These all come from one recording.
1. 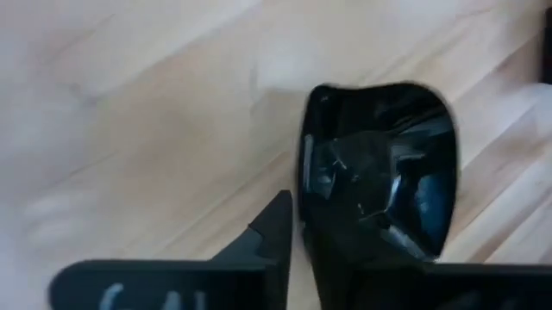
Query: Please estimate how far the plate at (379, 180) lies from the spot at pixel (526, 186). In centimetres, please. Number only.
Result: 17.7
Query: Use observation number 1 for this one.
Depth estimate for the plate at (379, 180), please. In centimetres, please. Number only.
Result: 11.3
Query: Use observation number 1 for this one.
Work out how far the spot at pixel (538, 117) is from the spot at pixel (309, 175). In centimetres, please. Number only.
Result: 19.4
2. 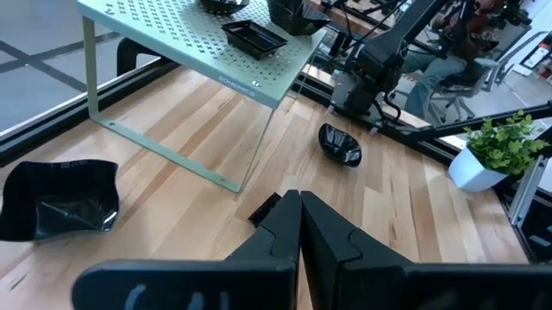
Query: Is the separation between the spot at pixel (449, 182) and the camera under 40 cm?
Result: nope
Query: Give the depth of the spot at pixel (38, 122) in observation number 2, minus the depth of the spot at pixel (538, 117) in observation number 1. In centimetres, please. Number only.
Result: 12.8
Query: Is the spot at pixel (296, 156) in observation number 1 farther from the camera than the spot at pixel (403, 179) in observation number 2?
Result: nope
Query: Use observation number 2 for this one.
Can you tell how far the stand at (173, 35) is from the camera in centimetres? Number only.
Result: 29.9
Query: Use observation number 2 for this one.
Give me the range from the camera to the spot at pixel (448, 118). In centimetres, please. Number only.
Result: 302.6
